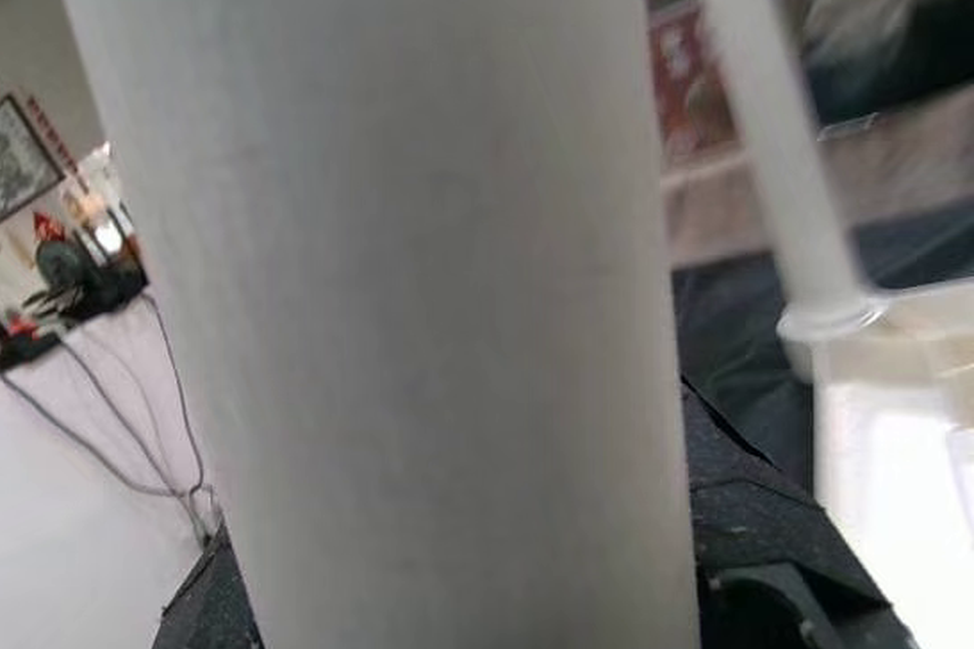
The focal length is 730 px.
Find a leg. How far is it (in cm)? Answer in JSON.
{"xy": [421, 323], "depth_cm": 5.2}
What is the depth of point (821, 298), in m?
0.42
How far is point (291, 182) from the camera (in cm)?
4.9
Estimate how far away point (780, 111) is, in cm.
38.8
